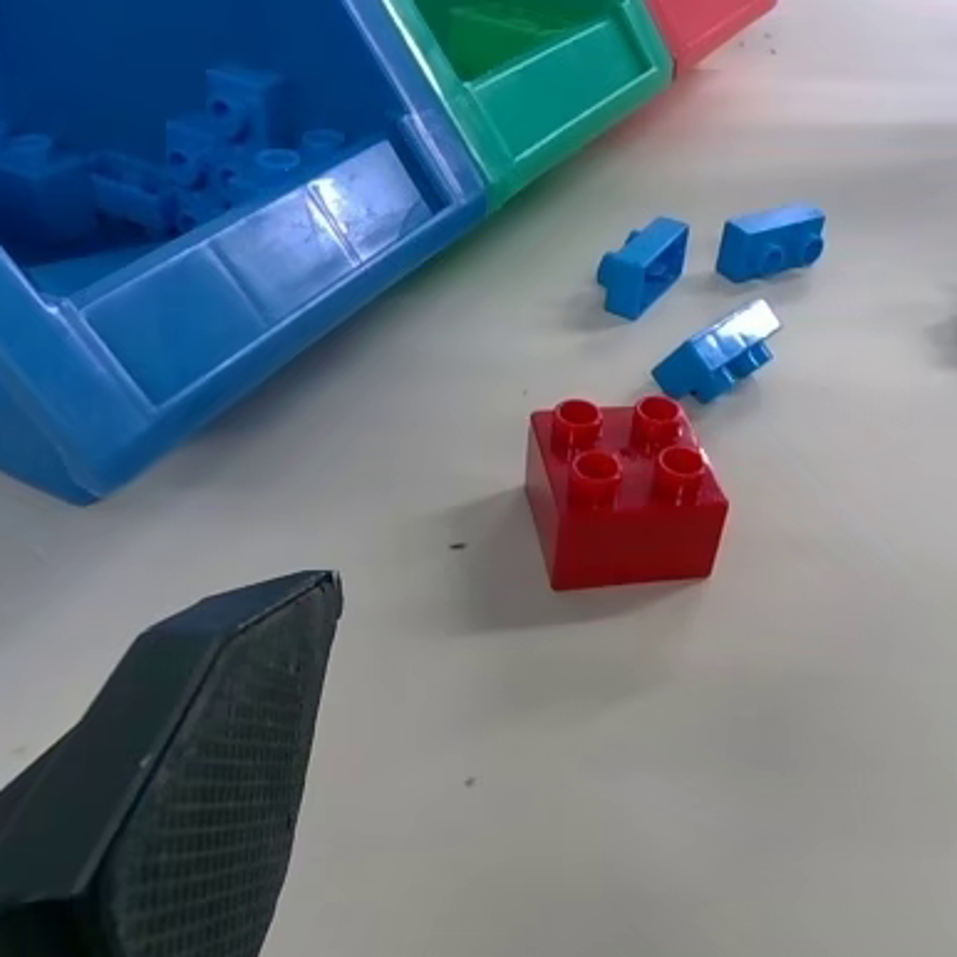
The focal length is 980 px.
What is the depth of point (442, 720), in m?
0.159
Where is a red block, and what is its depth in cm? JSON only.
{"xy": [626, 484], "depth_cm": 17.9}
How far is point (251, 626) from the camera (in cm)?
8.0
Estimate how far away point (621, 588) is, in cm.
18.4
